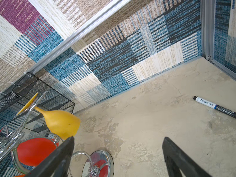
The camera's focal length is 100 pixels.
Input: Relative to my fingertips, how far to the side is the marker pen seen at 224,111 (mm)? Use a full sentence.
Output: The off-center distance of the marker pen seen at 224,111 from the gripper centerline is 323 mm right.
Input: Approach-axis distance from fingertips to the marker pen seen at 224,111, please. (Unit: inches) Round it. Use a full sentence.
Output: Only counting the approach direction, the marker pen seen at 224,111 is forward of the fingertip plane by 7 in.
